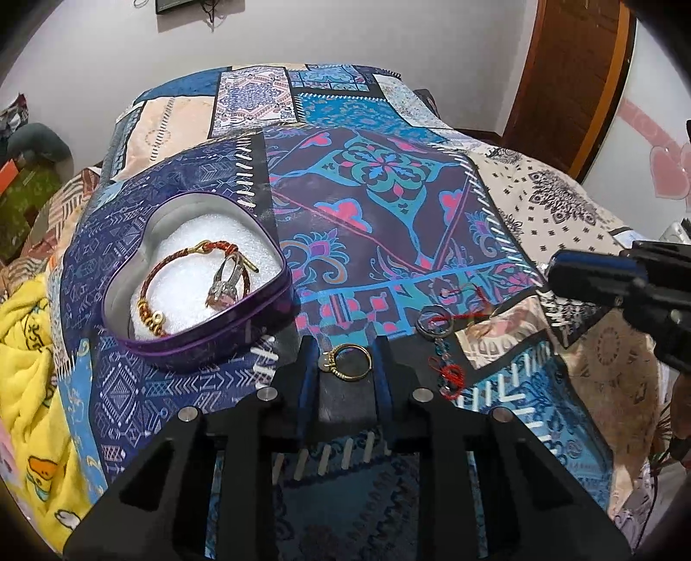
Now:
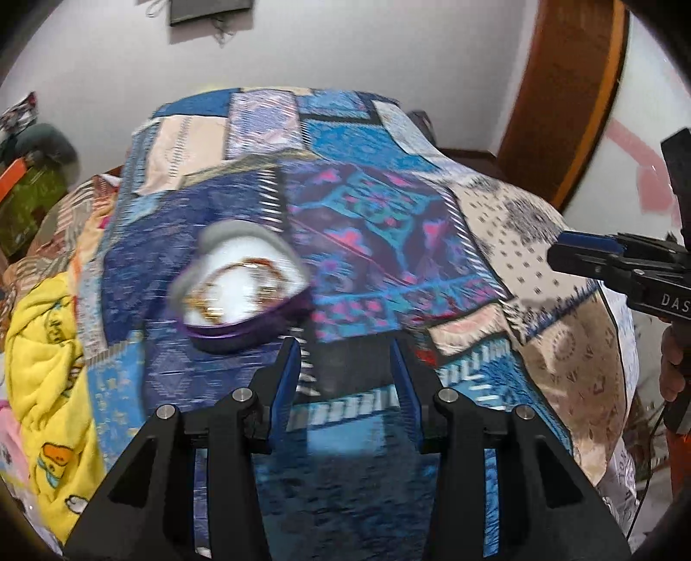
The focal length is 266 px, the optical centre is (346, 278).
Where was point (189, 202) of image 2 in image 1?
[151, 180]
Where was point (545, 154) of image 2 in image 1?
[552, 135]
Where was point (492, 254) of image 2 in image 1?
[522, 233]
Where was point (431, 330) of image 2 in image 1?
[458, 335]
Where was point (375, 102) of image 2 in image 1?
[375, 75]
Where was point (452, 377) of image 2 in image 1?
[486, 399]
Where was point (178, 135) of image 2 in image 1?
[161, 118]
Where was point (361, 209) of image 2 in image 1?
[360, 176]
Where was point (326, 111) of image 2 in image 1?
[321, 84]
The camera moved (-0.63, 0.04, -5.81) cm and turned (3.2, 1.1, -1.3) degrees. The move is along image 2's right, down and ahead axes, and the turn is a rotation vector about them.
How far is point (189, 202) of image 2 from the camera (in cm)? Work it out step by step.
In image 1: (151, 180)
Lens distortion: too large to triangulate
Depth ≈ 22.9 cm
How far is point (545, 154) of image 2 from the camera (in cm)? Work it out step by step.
In image 1: (552, 135)
Lens distortion: too large to triangulate
Depth ≈ 133.9 cm
